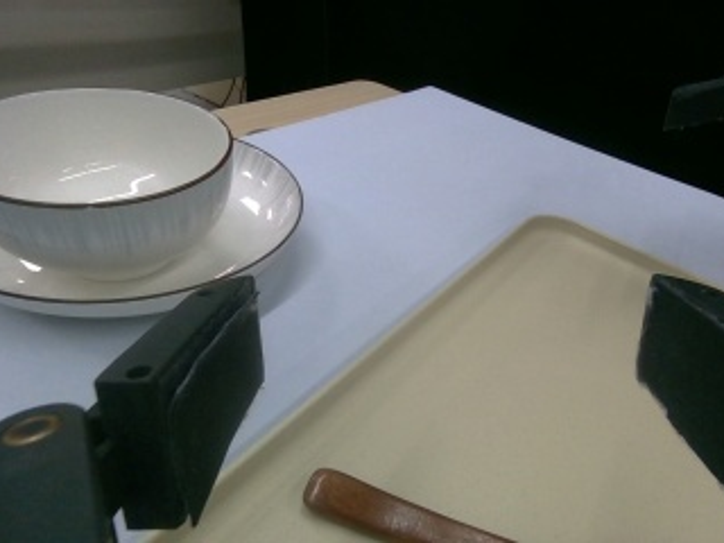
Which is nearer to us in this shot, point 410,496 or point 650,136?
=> Point 410,496 is the nearer one.
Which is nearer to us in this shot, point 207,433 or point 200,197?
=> Point 207,433 is the nearer one.
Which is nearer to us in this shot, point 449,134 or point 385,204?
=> Point 385,204 is the nearer one.
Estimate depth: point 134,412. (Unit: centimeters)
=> I'd say 6 centimeters.
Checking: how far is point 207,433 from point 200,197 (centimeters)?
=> Somewhere around 16 centimeters.
